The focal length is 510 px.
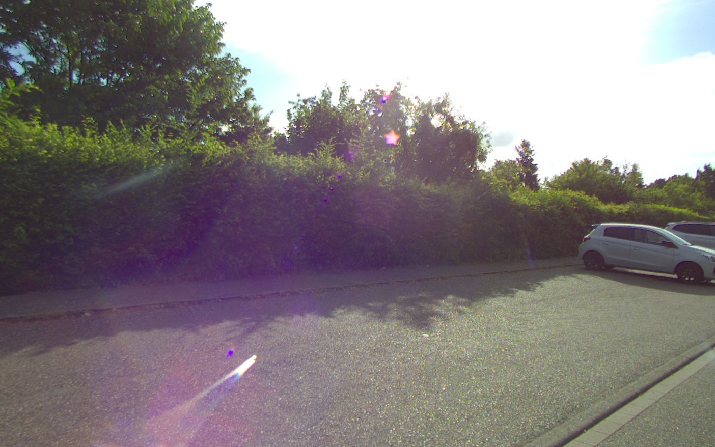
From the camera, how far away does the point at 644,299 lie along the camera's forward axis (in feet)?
35.4

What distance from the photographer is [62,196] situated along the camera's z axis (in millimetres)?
7333

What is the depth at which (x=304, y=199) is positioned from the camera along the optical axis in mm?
10803

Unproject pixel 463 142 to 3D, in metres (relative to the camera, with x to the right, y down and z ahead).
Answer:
(3.93, -2.93, 19.43)

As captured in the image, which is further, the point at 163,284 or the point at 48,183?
the point at 163,284

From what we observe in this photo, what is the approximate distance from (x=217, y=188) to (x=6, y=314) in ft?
14.3

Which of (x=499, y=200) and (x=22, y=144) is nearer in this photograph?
(x=22, y=144)

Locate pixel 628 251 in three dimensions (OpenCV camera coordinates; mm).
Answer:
(8011, 805, 15984)

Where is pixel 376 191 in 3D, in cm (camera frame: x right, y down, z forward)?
(44, -75, 1242)

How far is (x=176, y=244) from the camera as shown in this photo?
866 centimetres

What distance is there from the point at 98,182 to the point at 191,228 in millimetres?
1832

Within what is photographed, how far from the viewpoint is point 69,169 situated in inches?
295

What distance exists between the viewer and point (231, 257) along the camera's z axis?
31.1 feet

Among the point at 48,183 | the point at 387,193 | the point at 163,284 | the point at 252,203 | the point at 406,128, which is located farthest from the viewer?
the point at 406,128

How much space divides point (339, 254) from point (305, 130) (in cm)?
766

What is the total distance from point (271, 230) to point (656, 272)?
41.6 ft

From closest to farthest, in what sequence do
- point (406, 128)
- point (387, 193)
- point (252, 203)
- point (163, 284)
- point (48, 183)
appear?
point (48, 183) < point (163, 284) < point (252, 203) < point (387, 193) < point (406, 128)

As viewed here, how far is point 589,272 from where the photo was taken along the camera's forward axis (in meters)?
15.2

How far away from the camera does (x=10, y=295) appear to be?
6643 mm

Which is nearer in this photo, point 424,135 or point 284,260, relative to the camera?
point 284,260

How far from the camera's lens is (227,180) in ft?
30.7

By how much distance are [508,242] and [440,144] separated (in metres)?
4.99

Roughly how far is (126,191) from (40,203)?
1.37 m
